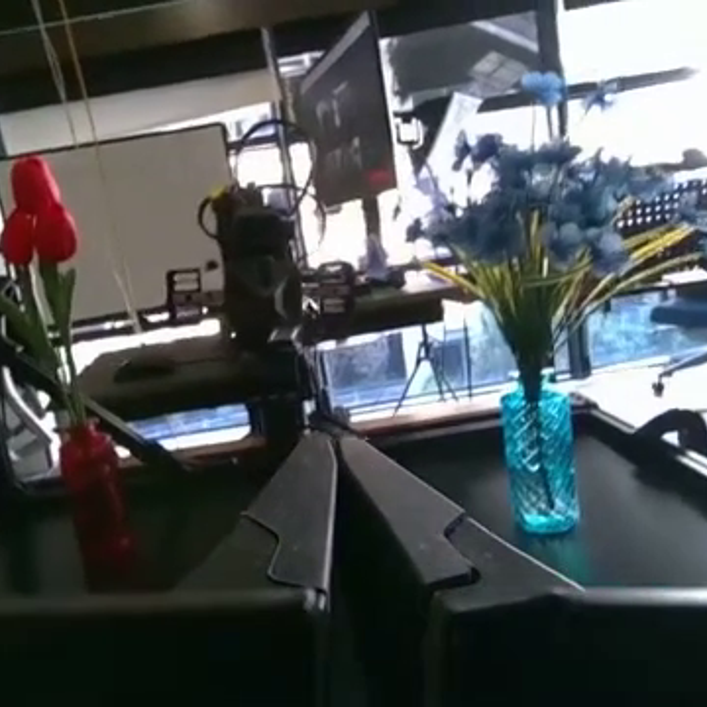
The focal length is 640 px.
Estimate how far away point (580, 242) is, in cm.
38.3
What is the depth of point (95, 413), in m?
0.76
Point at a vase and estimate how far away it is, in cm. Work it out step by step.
Location: (539, 462)
Opposite edges: (534, 388), (545, 533)
Size in pixels = √((545 - 534)² + (533 - 388)²) = 145 px
Real size ≈ 12.2 cm
Depth = focal length · real size / size in pixels = 640 · 12.2 / 145 = 53.8 cm
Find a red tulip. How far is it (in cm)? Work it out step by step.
Location: (55, 222)
Opposite edges: (50, 207), (59, 262)
Size in pixels = √((59 - 50)² + (262 - 207)²) = 56 px
Real size ≈ 4.4 cm
Depth = focal length · real size / size in pixels = 640 · 4.4 / 56 = 50.3 cm
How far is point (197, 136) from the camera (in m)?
3.18
